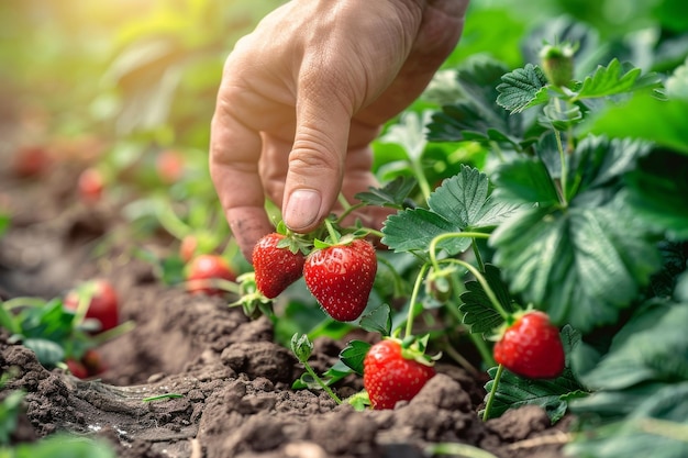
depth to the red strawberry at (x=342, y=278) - 52 centimeters
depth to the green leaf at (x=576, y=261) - 46 centimeters
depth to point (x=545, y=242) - 47 centimeters
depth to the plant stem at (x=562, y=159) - 49 centimeters
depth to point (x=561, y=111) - 54 centimeters
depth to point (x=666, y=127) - 44 centimeters
